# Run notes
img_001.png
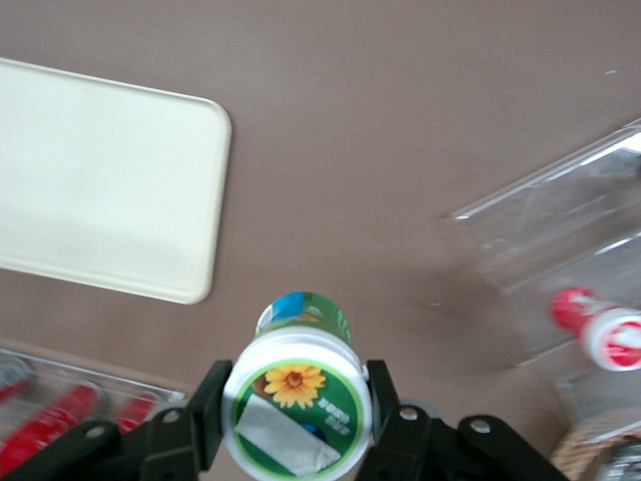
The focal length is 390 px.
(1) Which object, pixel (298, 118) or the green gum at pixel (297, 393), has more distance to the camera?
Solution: pixel (298, 118)
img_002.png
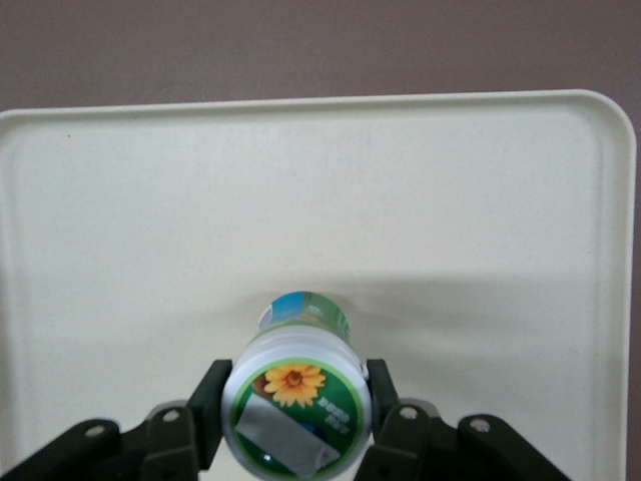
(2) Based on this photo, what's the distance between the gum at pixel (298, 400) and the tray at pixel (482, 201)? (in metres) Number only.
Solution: 0.163
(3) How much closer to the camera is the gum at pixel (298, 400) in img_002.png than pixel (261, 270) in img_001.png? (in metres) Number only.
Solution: 0.385
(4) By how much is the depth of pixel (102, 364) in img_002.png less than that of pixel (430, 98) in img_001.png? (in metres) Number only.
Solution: 0.223
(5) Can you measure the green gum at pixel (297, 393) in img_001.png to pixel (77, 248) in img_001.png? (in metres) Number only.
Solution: 0.506
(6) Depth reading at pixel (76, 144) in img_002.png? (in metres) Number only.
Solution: 0.234
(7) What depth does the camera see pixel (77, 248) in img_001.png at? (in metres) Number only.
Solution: 0.516
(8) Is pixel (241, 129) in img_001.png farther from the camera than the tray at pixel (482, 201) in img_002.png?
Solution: yes
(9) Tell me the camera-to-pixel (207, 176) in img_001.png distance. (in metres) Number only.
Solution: 0.492
